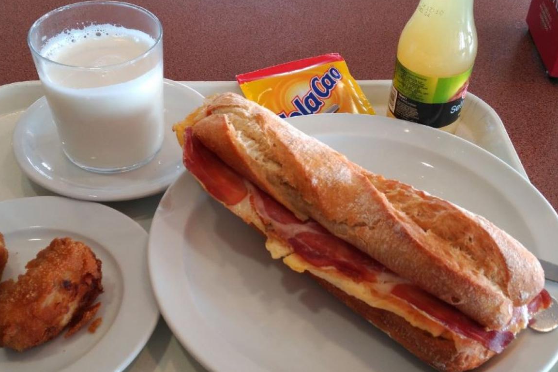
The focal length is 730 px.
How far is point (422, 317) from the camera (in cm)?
36.1
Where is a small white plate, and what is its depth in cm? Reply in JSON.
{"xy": [93, 184], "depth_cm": 45.9}
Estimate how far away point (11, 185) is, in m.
0.480
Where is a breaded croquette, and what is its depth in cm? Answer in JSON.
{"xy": [46, 295], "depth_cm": 37.7}
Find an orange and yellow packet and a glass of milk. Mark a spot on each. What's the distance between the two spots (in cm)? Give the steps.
Orange and yellow packet: pixel (307, 87), depth ≈ 53.7 cm
Glass of milk: pixel (102, 82), depth ≈ 43.0 cm
Gap in the image plane ≈ 12.8 cm
Depth gap = 53.7 - 43.0 = 10.7 cm
Total distance = sqrt(gap in the image plane^2 + depth gap^2) = sqrt(12.8^2 + 10.7^2) = 16.7 cm
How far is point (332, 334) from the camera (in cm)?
39.3
